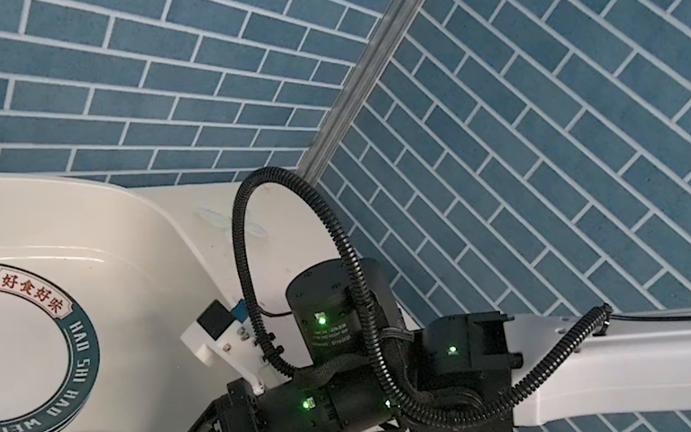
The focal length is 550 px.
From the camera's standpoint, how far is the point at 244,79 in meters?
0.818

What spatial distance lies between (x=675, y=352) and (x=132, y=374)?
1.490 ft

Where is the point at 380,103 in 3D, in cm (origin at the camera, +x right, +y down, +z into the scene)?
(5.4, -17.5, 101.2)

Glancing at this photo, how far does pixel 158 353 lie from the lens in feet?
1.800

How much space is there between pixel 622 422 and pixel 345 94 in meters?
0.665

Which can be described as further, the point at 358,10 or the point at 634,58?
the point at 358,10

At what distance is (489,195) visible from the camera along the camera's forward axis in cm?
91.0

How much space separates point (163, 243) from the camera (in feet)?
1.920

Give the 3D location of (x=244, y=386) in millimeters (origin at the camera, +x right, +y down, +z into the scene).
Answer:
(-78, 123, 398)

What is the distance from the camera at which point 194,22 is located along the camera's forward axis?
689mm

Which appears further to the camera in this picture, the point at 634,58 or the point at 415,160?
the point at 415,160

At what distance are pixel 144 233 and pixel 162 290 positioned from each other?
0.062 meters

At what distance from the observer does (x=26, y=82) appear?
57.5 centimetres

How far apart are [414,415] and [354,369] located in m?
0.053

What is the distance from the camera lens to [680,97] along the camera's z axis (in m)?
0.768

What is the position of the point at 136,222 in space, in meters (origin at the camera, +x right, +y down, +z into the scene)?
(-0.233, 0.010, 0.588)

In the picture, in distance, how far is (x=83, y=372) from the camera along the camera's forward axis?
0.460 meters

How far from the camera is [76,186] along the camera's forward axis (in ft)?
1.812

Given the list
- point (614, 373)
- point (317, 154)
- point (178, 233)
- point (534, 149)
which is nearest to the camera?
point (614, 373)

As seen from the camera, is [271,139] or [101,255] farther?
[271,139]

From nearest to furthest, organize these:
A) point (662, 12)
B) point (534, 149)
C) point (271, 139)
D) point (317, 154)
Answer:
1. point (662, 12)
2. point (534, 149)
3. point (271, 139)
4. point (317, 154)

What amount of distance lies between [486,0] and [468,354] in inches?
26.02

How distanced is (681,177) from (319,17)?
0.534 meters
